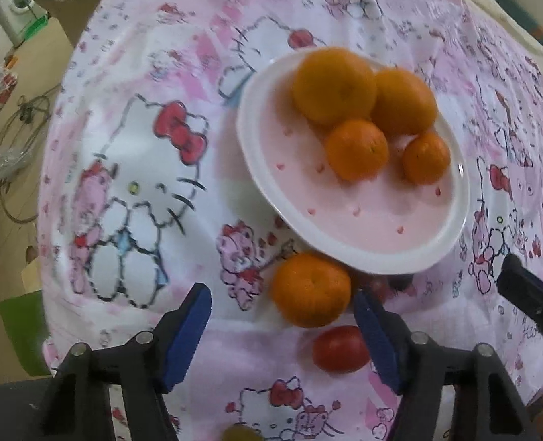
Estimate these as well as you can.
- range offset the surface at column 387, row 172 behind the surface at column 226, row 421: 6.5 cm
- the surface at column 295, row 435 z distance from camera: 11.8 cm
- nearer the camera, the surface at column 75, row 269 or the surface at column 200, row 82: the surface at column 75, row 269
- line length the surface at column 283, row 131 to the surface at column 295, row 435: 21.6 cm
- depth at the surface at column 283, row 131: 17.2 cm
